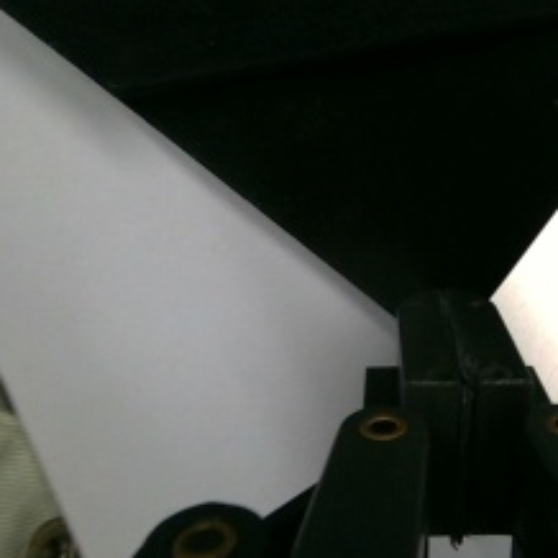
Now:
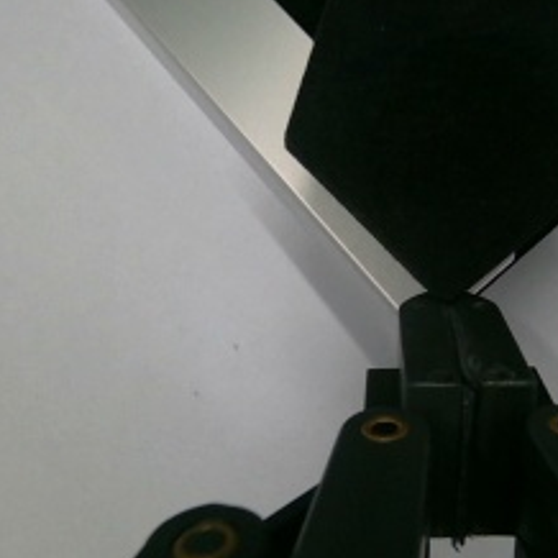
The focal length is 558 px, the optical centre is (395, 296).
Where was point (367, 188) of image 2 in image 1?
moved
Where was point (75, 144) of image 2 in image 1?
out of view
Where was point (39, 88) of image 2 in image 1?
out of view
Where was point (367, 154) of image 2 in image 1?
moved
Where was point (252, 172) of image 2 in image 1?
out of view
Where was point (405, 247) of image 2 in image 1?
moved
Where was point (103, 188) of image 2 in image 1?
out of view
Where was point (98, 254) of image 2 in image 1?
out of view
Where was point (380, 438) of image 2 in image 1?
on the gripper
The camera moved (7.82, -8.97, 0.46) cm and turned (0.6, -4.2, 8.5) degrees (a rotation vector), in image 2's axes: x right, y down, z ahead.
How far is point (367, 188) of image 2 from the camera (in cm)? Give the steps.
Match in image 1: it moved, so can't triangulate
Estimated depth ~ 8.5 cm
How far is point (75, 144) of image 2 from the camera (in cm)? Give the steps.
Match in image 1: out of view, so can't triangulate
Estimated depth ~ 14.1 cm
